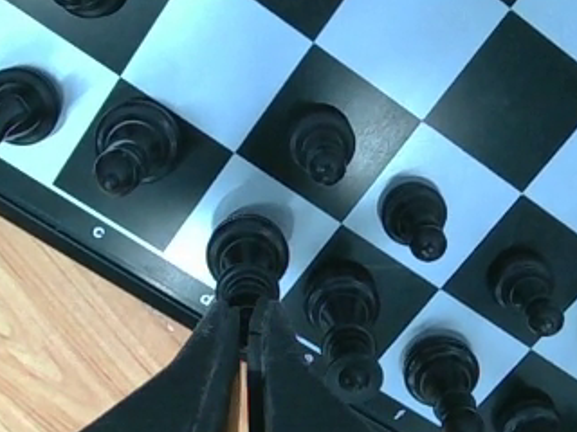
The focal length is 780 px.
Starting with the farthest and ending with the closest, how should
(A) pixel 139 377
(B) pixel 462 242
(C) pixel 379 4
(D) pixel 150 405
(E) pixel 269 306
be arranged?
(A) pixel 139 377 → (B) pixel 462 242 → (C) pixel 379 4 → (E) pixel 269 306 → (D) pixel 150 405

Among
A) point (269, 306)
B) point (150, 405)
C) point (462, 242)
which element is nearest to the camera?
point (150, 405)

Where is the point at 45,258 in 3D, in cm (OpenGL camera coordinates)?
(-6.6, -1.1, -21.0)

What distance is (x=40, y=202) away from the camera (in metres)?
0.19

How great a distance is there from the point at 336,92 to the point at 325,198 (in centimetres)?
2.6

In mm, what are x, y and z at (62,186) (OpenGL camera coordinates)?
(-54, 7, -185)

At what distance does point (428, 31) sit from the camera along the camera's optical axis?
0.17 m

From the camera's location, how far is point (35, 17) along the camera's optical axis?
0.17 metres

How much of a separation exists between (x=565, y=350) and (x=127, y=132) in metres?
0.13

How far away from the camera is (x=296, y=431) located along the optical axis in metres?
0.08

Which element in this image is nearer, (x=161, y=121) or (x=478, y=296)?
(x=161, y=121)

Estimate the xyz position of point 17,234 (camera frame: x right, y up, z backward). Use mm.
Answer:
(-73, -5, -207)

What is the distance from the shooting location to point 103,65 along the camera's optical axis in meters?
0.17

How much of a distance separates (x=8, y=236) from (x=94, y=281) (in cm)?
2.6

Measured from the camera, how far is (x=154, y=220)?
0.19m

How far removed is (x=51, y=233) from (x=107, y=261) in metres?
0.01

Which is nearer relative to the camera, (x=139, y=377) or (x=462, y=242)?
(x=462, y=242)

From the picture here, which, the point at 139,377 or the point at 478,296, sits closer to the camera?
the point at 478,296

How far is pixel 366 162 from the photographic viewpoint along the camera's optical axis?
18.5 centimetres

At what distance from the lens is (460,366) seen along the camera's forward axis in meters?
0.20

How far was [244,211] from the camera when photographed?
0.19 m

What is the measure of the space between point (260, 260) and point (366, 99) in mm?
45
